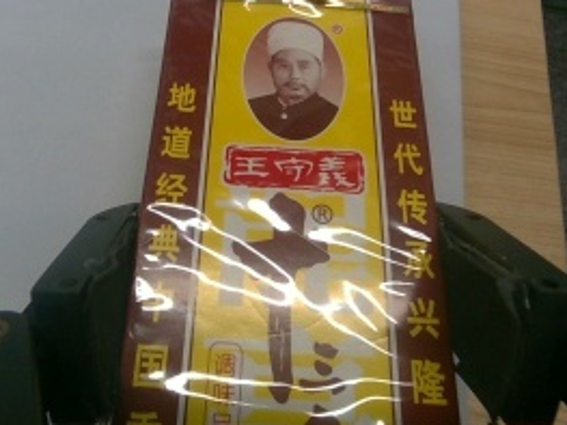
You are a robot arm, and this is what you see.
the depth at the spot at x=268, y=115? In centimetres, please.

I'd estimate 9.6 centimetres.

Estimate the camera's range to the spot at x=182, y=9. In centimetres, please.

The depth is 10.8 centimetres.

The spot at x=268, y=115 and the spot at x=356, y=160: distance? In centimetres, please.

Roughly 2.0 centimetres in a straight line.

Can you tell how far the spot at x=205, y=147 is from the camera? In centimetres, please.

Around 9.2 centimetres.

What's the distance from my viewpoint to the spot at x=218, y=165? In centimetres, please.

Looks like 9.2 centimetres.

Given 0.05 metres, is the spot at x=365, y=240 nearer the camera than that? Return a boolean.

False

